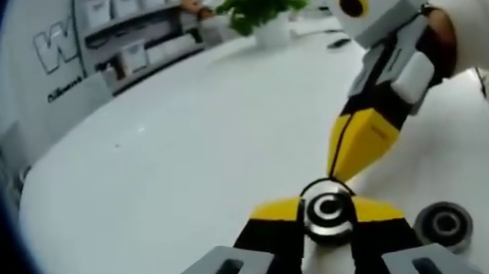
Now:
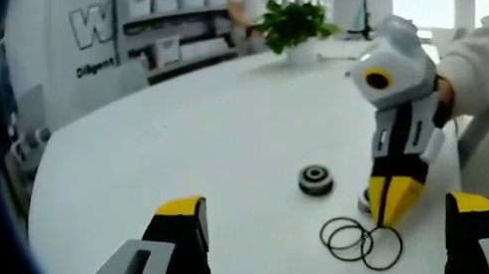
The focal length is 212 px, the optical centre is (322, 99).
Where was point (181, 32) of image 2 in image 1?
[145, 35]
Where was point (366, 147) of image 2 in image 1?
hidden
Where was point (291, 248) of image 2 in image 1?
out of view
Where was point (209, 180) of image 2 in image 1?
[165, 228]
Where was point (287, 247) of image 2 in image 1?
out of view
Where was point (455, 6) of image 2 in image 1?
out of view
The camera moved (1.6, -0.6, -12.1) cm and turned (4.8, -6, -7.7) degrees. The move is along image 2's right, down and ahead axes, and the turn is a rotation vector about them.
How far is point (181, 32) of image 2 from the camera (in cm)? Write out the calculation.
Match in image 1: (145, 35)
Lens distortion: too large to triangulate
Depth by eye ≈ 215.6 cm
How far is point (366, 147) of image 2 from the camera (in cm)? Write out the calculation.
Match in image 1: hidden, so can't triangulate
Depth by eye ≈ 32.5 cm
